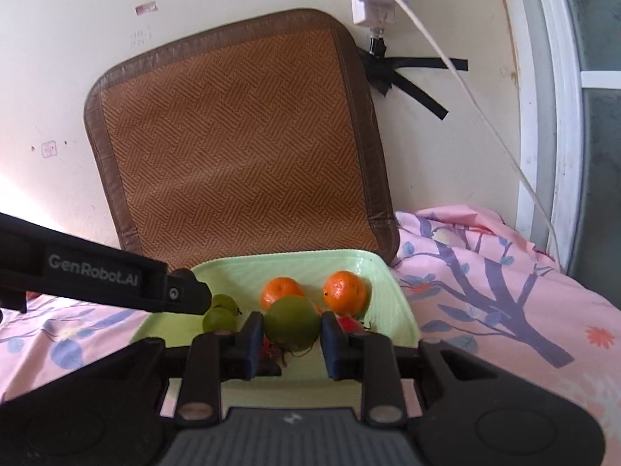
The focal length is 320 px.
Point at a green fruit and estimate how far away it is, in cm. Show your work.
Pixel: (291, 319)
Endpoints: (292, 295), (292, 351)
Span in the image = 351 - 295 = 56 px
True span ≈ 2.5 cm
Distance = focal length × true span / span in the image = 320 × 2.5 / 56 = 14.3 cm
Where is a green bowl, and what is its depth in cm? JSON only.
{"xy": [303, 385], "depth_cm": 13.8}
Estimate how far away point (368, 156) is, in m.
0.391
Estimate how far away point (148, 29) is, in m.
0.342
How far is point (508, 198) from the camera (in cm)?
43.9
